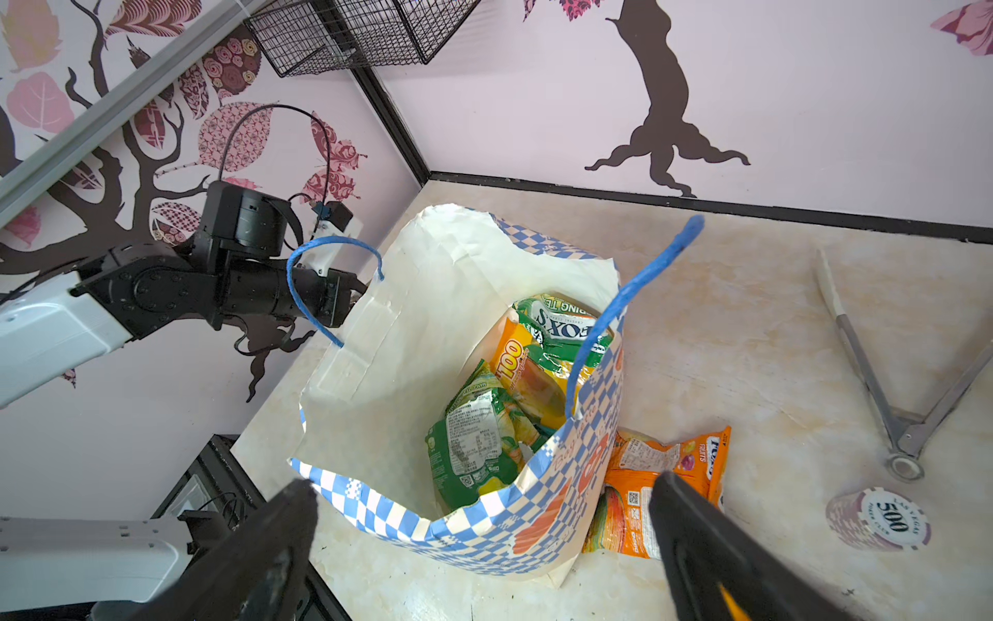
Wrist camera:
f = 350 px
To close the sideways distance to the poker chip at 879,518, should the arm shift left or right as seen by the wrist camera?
Right.
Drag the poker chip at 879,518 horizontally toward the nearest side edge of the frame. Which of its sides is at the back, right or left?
Left.
